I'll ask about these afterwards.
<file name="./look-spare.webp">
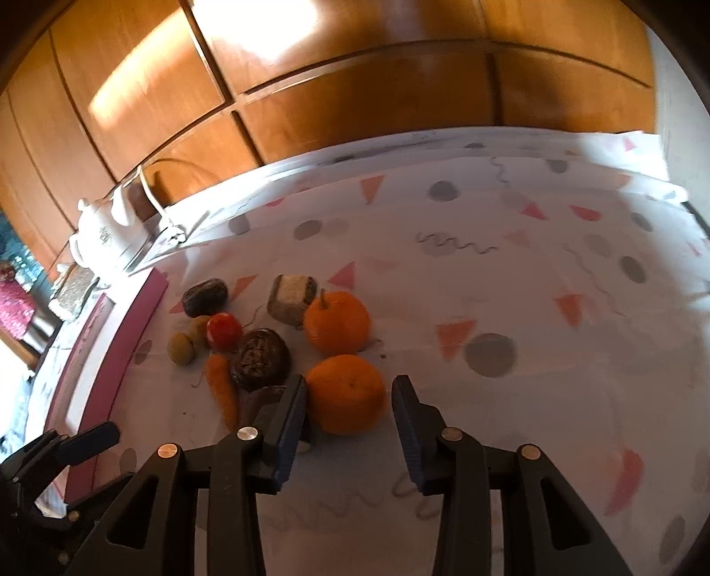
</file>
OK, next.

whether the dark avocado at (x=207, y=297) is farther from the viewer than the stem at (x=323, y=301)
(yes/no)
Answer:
Yes
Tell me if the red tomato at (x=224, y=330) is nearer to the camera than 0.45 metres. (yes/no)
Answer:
Yes
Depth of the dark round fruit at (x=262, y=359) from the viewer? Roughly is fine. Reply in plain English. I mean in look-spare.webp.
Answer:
Estimated at 0.15 metres.
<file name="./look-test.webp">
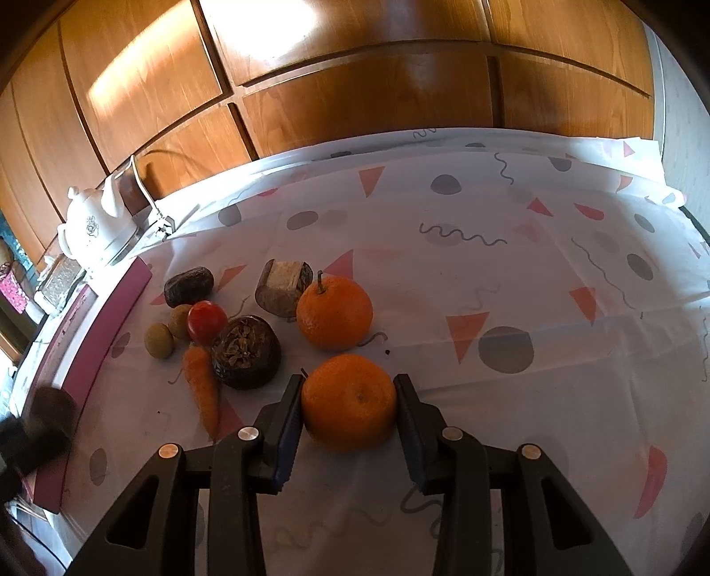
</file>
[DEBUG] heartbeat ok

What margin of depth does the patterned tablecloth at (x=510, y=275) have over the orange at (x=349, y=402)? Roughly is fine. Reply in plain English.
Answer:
Around 0.05 metres deeper.
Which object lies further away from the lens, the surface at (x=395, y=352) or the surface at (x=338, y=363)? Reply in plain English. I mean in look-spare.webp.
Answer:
The surface at (x=395, y=352) is more distant.
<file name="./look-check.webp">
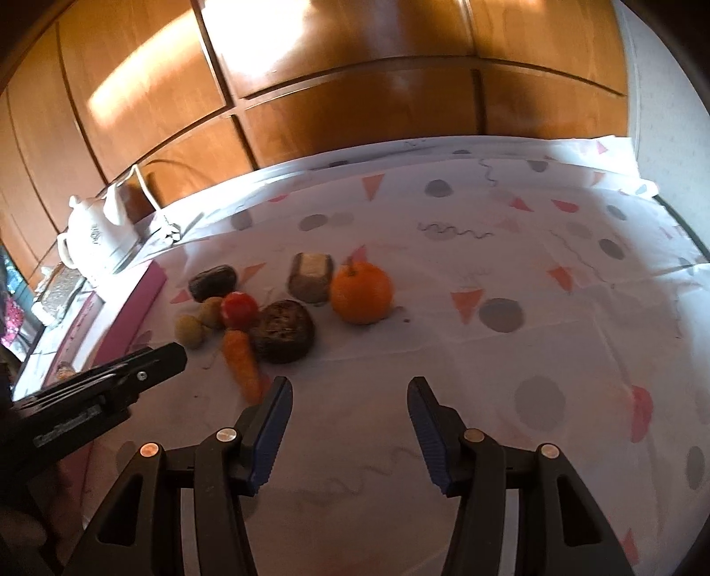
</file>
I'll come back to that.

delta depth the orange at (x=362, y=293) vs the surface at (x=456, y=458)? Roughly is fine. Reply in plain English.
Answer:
I'd say 0.09 metres.
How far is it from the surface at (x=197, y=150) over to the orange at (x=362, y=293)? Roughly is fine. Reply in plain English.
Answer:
~0.45 metres
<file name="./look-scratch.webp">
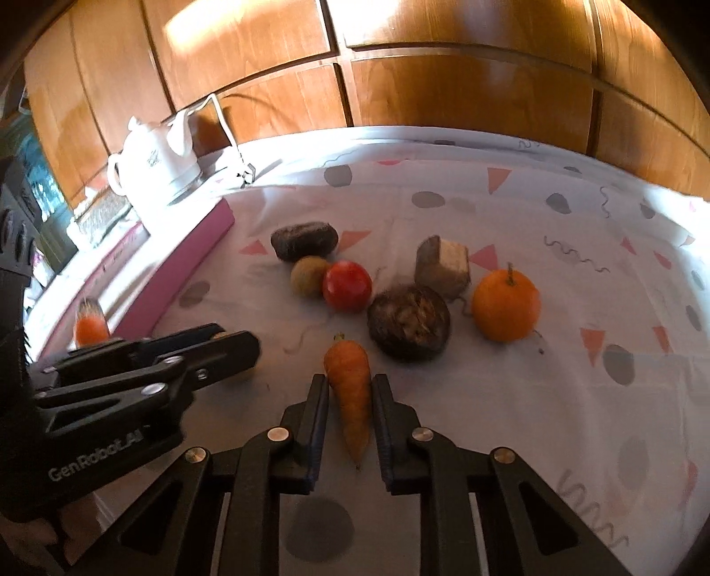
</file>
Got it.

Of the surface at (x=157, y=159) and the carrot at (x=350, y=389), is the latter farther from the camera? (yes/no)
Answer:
No
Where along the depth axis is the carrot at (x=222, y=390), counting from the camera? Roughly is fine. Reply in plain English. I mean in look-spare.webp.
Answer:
It's about 0.16 metres away.
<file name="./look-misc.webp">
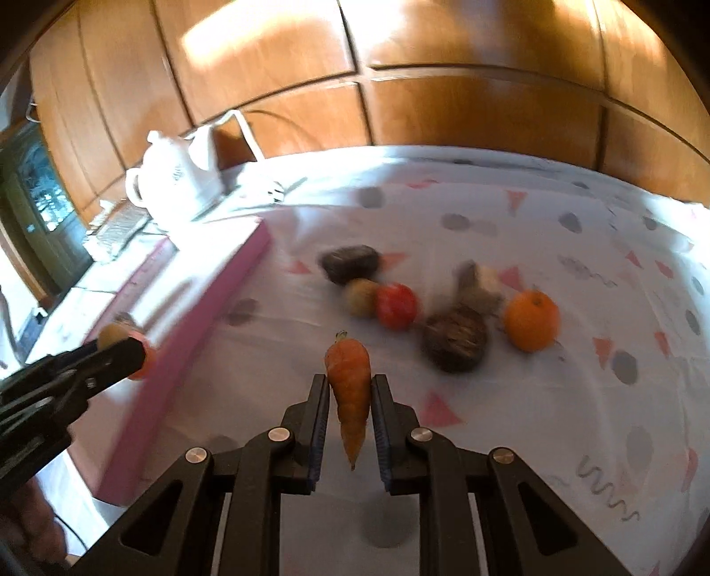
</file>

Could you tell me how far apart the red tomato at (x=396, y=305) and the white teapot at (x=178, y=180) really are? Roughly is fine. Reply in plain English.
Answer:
Straight line: 0.42 metres.
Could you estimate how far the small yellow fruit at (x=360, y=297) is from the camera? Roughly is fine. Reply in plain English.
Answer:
Roughly 0.18 metres.
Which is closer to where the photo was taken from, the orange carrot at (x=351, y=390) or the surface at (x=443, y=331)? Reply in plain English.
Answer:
The orange carrot at (x=351, y=390) is in front.
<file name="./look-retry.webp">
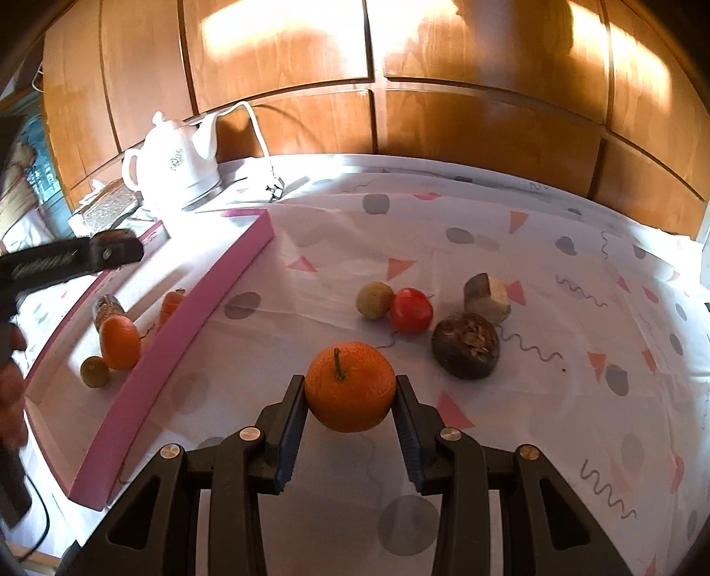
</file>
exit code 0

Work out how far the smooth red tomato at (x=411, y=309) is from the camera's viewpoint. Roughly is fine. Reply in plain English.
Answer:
0.17 metres from the camera.
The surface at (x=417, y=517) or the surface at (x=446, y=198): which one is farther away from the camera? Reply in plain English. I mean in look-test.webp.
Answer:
I think the surface at (x=446, y=198).
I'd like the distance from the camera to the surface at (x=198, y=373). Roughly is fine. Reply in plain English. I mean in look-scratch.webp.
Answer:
0.10 metres, roughly.
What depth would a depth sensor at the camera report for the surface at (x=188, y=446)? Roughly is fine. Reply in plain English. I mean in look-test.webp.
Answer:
The depth is 0.12 metres.
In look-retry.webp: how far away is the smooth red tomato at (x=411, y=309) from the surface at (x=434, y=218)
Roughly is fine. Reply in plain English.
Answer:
Around 0.15 metres.
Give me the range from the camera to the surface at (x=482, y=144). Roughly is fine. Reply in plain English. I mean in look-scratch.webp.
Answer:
Approximately 0.29 metres.
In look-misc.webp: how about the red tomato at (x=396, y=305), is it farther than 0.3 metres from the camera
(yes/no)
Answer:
No
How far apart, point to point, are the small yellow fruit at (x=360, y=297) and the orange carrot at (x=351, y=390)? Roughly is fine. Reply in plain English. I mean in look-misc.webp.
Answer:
They're about 0.08 metres apart.
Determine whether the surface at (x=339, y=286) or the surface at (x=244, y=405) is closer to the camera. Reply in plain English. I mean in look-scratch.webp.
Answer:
The surface at (x=244, y=405) is closer.
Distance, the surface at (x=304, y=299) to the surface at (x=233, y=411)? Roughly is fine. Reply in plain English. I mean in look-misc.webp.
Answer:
Roughly 0.10 metres.
